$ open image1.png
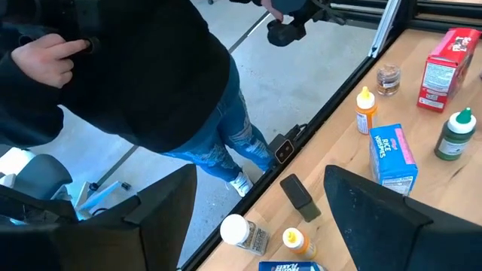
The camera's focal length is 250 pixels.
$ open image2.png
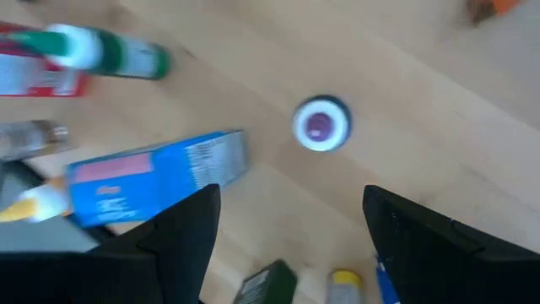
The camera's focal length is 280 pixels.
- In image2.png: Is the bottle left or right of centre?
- Left.
